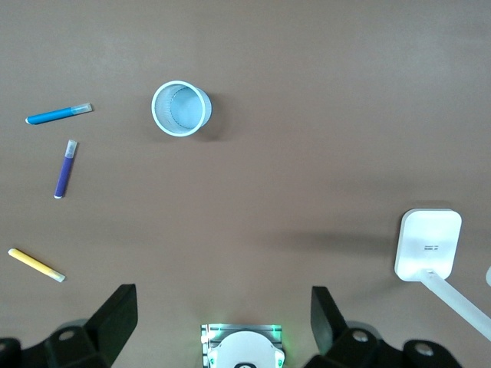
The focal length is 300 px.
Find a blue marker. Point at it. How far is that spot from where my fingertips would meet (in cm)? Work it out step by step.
Where the fingertips would meet: pixel (227, 293), depth ~ 16.4 cm
Blue marker: pixel (65, 113), depth ~ 58.8 cm
Ahead = object depth - fingertip depth = 58.8 - 16.4 = 42.4 cm
Right of the fingertips ~ -35.2 cm
Down from the fingertips ~ -20.4 cm
Distance = sqrt(ahead**2 + right**2 + down**2) = sqrt(42.4**2 + (-35.2)**2 + (-20.4)**2) = 58.8 cm
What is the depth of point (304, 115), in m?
0.59
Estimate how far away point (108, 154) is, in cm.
61.5
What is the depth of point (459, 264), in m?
0.67
